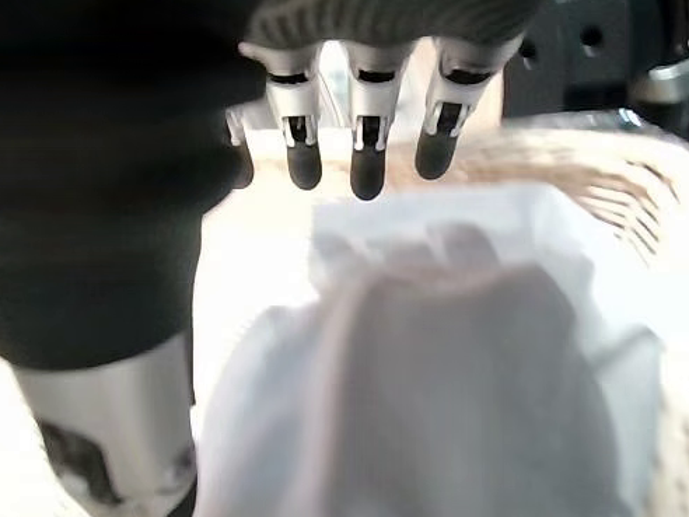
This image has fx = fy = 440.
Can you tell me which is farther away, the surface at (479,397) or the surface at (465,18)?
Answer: The surface at (479,397).
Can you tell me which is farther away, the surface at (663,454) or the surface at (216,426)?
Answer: The surface at (216,426).
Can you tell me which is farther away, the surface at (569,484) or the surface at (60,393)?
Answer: The surface at (569,484).
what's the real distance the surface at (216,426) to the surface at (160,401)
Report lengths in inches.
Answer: About 5.0 inches.
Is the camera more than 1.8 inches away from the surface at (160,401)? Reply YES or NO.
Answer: YES.
